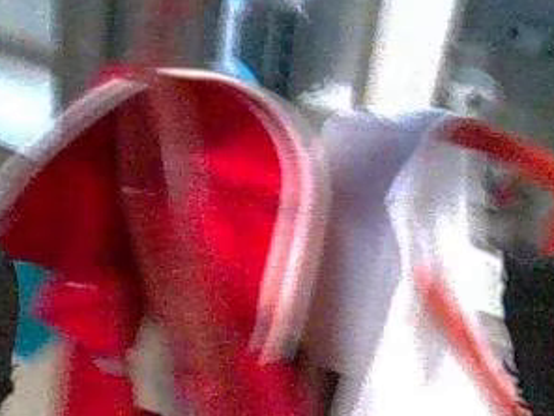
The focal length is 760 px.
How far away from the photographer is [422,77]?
702 millimetres

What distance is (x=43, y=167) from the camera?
256 millimetres

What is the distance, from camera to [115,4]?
105.1 centimetres

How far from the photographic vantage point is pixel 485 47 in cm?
67.0

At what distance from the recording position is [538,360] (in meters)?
0.099

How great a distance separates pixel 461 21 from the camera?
0.662m
